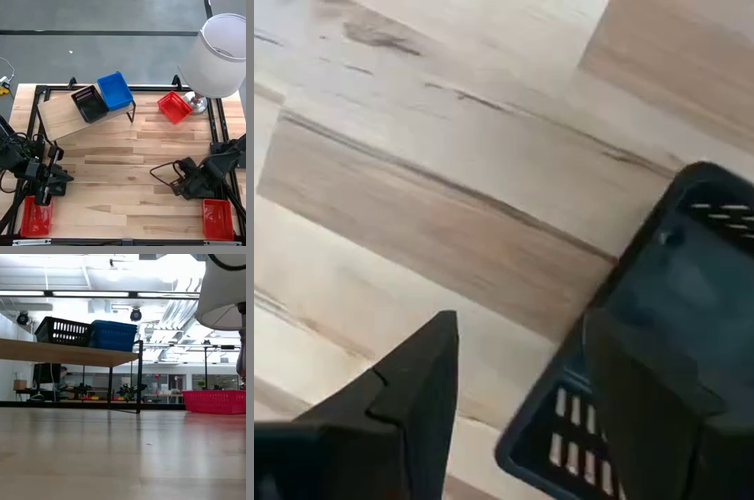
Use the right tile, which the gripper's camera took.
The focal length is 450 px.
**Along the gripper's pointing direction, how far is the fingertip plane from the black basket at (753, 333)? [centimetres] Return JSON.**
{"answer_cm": 5.7}

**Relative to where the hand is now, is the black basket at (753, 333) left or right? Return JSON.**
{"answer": "right"}

